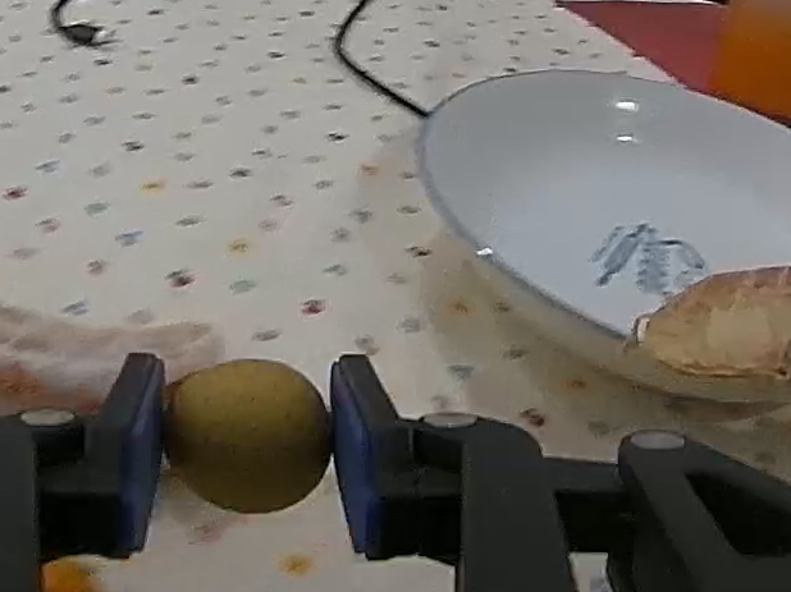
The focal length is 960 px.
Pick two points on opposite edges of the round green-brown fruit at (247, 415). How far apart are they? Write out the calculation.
Physical size ≈ 2.3 cm
Edges: (247, 359), (247, 513)
Size in the image = 513 - 359 = 154 px
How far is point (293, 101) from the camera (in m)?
0.450
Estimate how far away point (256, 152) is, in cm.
40.3
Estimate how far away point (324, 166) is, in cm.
39.7
